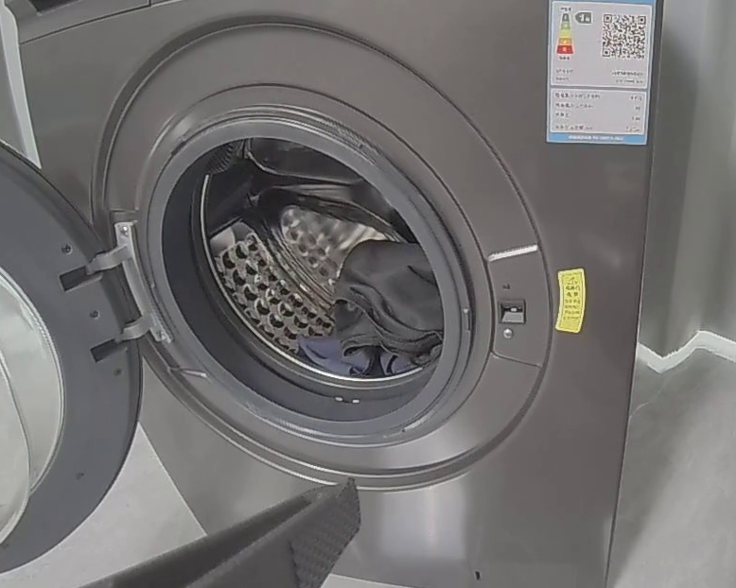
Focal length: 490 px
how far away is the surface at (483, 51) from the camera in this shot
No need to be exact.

About 28 centimeters.

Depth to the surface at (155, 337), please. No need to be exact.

Close to 56 centimeters.

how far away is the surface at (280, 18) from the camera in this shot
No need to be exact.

33 centimeters, roughly.

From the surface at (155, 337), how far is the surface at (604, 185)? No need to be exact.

My estimate is 49 centimeters.

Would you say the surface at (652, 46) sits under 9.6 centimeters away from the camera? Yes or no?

No

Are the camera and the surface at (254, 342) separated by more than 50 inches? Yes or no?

No

